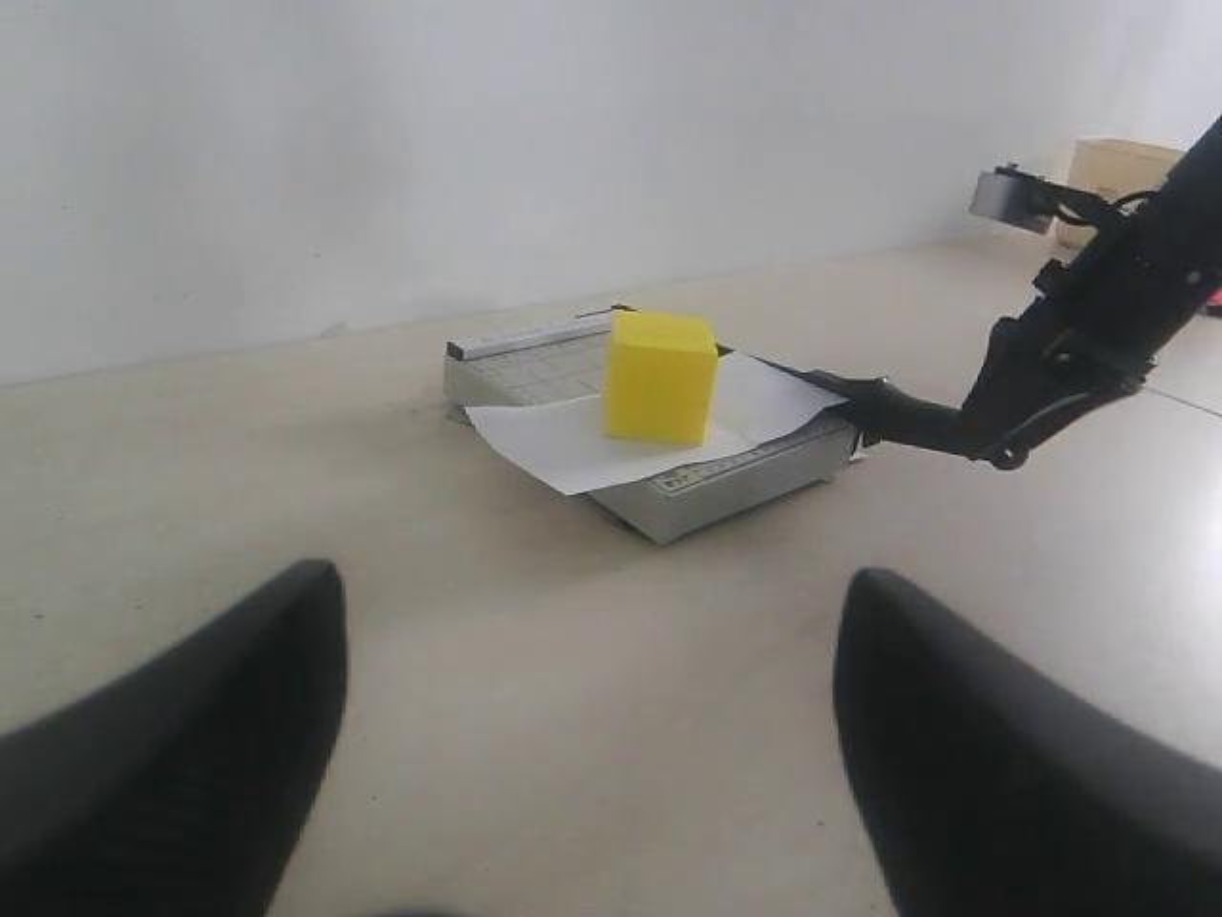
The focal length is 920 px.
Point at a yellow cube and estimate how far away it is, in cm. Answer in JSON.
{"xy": [663, 379], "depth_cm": 53.7}
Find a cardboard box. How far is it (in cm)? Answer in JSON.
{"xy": [1116, 165], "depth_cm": 129.9}
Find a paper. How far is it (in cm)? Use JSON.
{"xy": [556, 430], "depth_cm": 55.2}
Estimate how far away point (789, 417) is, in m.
0.605
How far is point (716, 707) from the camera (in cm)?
41.0
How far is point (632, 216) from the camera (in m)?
0.883
